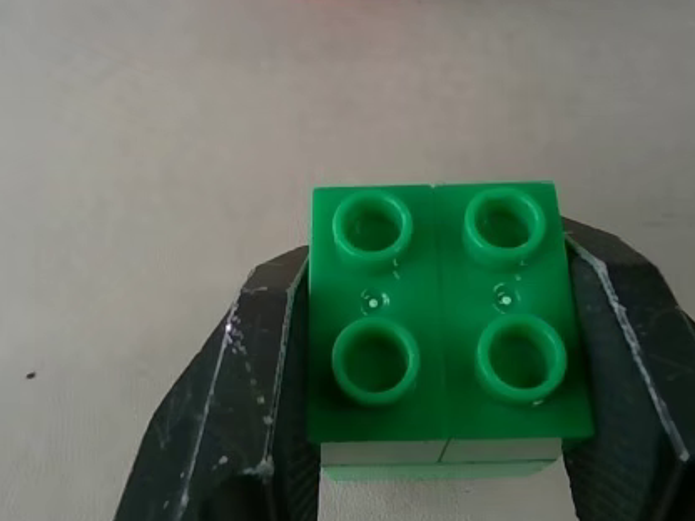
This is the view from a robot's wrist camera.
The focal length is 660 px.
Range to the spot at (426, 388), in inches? Close to 3.1 in.
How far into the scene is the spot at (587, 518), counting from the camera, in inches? Estimated at 3.2 in.
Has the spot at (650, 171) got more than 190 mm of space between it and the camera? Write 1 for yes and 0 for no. 0
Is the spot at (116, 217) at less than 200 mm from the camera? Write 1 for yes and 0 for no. 1
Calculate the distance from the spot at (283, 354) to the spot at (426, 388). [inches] Estimated: 0.8 in.
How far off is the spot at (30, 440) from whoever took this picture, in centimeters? 11.2 cm.
